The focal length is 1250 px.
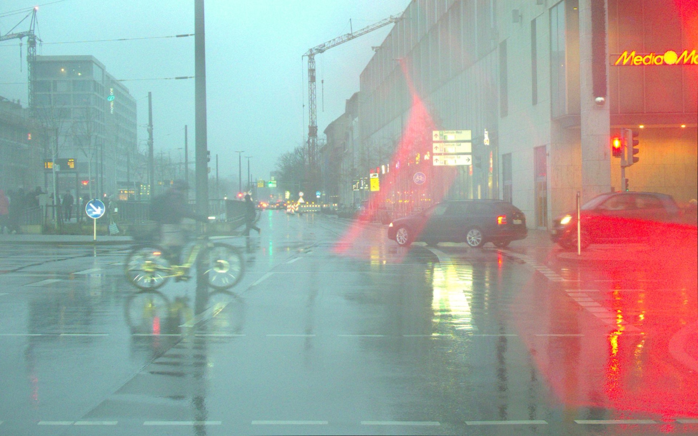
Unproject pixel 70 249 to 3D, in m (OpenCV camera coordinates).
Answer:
(-8.70, 1.11, 39.23)

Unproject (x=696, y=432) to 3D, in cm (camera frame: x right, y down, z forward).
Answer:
(226, 141, 803)

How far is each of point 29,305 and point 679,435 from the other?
109 feet

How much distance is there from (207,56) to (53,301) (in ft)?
37.9

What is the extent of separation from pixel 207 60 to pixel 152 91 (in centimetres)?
672

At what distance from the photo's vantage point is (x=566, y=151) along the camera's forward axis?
50845 millimetres

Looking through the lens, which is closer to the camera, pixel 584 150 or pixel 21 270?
pixel 21 270

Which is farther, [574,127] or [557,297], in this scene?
[557,297]

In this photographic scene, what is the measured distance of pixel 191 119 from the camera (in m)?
39.7

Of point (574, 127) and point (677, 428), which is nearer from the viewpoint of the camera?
point (677, 428)

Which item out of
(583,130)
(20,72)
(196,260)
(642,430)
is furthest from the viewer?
(583,130)

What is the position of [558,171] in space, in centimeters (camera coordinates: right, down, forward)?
(956, -188, 5626)

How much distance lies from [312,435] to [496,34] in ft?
163

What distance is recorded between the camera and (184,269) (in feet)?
61.6

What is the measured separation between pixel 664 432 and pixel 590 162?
143 ft

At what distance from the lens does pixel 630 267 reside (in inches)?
953

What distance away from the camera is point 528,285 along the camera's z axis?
56.5 m

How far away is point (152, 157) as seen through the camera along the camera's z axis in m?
39.6

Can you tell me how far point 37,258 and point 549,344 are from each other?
25839 millimetres

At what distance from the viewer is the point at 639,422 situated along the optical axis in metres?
8.30

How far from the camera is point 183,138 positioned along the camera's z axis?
3968cm

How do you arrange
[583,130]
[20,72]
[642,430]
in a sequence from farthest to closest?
1. [583,130]
2. [20,72]
3. [642,430]

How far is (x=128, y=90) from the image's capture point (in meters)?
39.4
